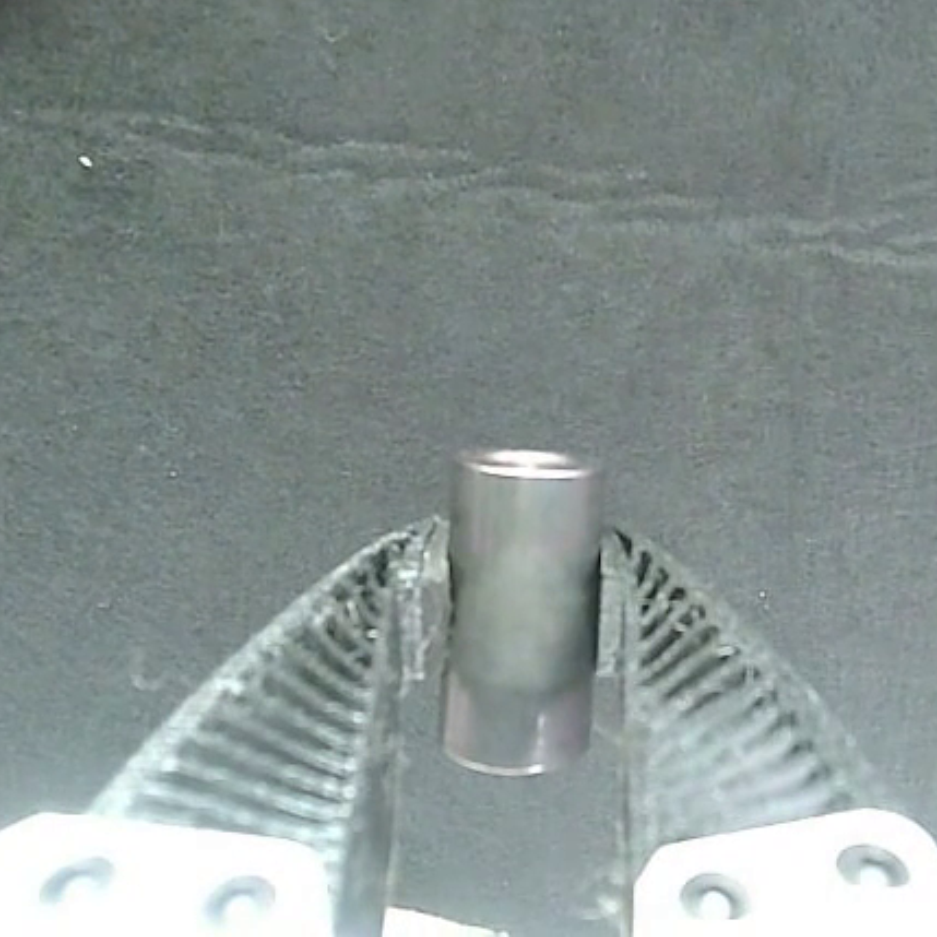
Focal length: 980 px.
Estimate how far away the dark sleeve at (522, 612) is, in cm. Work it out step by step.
Actual size: about 1.9 cm
Opposite edges: (453, 610), (597, 615)
Apparent size = sqrt((597 - 453)^2 + (615 - 610)^2) = 144 px
Distance = focal length * actual size / apparent size = 980 * 1.9 / 144 = 12.9 cm
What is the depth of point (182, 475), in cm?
26.2
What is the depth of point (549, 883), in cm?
28.1
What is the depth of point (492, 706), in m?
0.125
